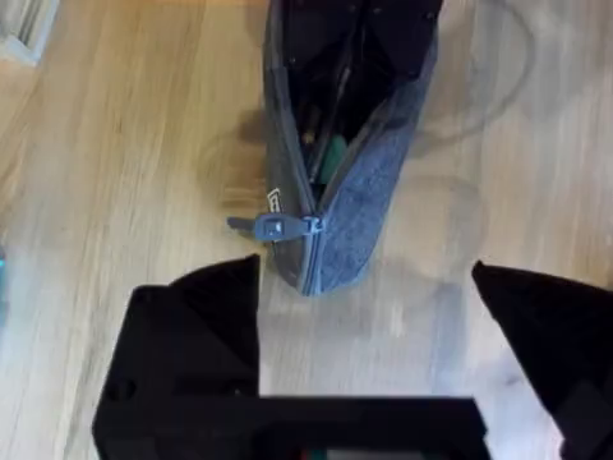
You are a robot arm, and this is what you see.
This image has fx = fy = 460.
Taking depth into account, pixel (129, 435) and pixel (123, 185) are 33 centimeters apart.
Taking depth into account, pixel (545, 155) and pixel (266, 245) are 23 centimeters apart.
Taking depth into account, pixel (92, 339) and pixel (285, 113) are 25 centimeters apart.
From the camera's viewpoint, the closer of pixel (266, 245) and pixel (285, 113) is pixel (285, 113).
